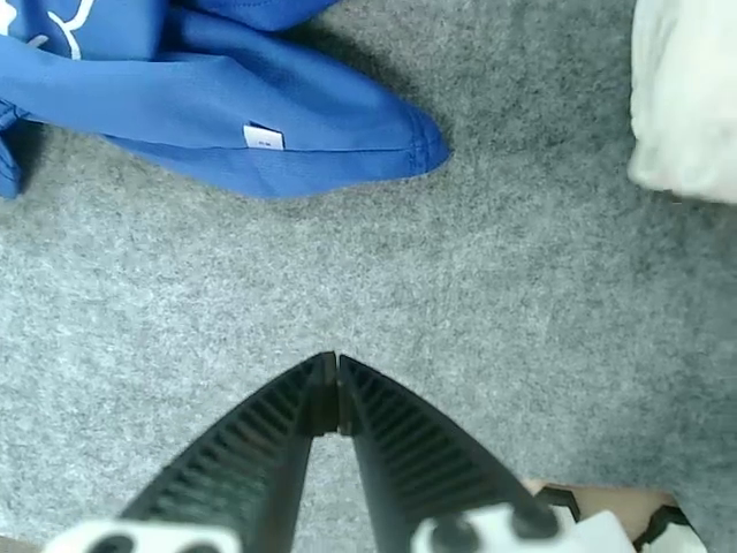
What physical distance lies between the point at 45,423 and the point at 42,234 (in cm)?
10.0

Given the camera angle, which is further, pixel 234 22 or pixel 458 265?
pixel 458 265

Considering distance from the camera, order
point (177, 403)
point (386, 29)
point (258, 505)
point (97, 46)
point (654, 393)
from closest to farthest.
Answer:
1. point (258, 505)
2. point (97, 46)
3. point (386, 29)
4. point (654, 393)
5. point (177, 403)

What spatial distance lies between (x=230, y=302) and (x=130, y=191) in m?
0.067

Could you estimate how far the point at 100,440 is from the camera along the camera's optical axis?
0.270m

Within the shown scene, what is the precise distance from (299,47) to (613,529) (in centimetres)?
25.5

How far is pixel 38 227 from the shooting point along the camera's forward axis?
0.808 ft

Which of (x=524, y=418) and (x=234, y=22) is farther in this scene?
(x=524, y=418)

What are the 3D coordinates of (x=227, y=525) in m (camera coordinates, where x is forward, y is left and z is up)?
(0.074, 0.020, -0.035)

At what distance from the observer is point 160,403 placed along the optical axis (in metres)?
0.261

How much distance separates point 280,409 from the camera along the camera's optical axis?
0.344ft

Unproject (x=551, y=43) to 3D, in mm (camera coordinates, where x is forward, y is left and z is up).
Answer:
(203, -72, 91)

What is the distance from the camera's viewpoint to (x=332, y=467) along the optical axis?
0.258m

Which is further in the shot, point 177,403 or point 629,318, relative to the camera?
point 177,403

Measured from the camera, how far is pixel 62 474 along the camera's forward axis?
0.909 ft

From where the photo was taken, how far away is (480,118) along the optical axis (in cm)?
21.3

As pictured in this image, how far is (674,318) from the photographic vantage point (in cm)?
22.3

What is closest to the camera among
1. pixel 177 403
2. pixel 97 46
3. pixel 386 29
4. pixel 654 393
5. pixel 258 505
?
pixel 258 505

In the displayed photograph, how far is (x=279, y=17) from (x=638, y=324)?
0.188 meters

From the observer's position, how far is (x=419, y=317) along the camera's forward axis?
0.234m

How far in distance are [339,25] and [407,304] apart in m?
0.120

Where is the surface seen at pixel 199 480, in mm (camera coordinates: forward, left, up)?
(83, 27, -32)

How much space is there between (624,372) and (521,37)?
0.148m
